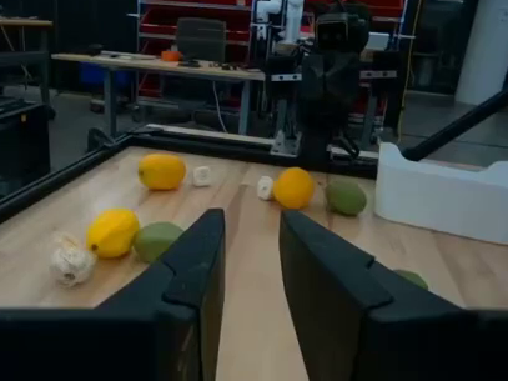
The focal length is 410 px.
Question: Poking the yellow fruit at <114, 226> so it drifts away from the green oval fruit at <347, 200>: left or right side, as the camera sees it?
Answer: Right

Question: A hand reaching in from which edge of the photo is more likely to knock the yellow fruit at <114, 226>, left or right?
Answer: Left

